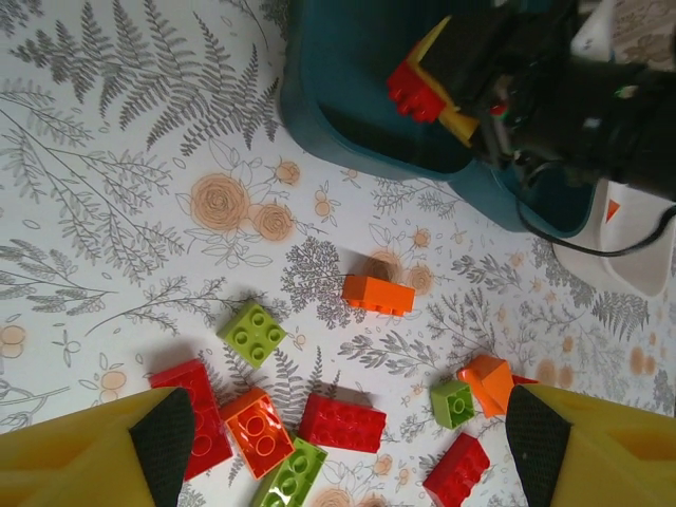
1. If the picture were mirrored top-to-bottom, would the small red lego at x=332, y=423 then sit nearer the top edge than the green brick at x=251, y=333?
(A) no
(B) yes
(B)
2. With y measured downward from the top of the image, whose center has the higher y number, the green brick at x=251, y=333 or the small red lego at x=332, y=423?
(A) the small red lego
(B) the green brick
(A)
